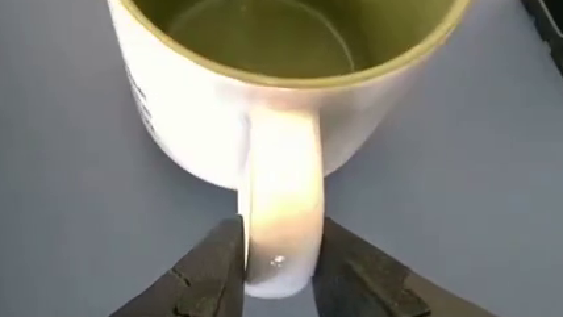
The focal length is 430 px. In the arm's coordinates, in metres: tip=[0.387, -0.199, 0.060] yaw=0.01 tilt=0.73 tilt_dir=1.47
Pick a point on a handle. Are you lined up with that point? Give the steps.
Handle: pixel (280, 190)
Going straight down, the gripper lands at: (278, 233)
Gap right in the image ≈ -0.004 m
Gap up in the image ≈ 0.003 m
Image right, in the arm's axes = (cos(yaw), sin(yaw)) = (cos(0.01), sin(0.01)) = (1.000, 0.010)
Image up, in the arm's axes = (-sin(yaw), cos(yaw)) = (-0.010, 1.000)
Move = gap right * image right + gap up * image up = -0.004 * (1.000, 0.010) + 0.003 * (-0.010, 1.000) = (-0.004, 0.003) m
Target = tip + move = (0.387, -0.199) + (-0.004, 0.003) = (0.383, -0.196) m
Length of the move = sqrt((-0.004)^2 + 0.003^2) = 0.005 m
Lined up (within 0.02 m)? 0.005 < 0.02, so yes
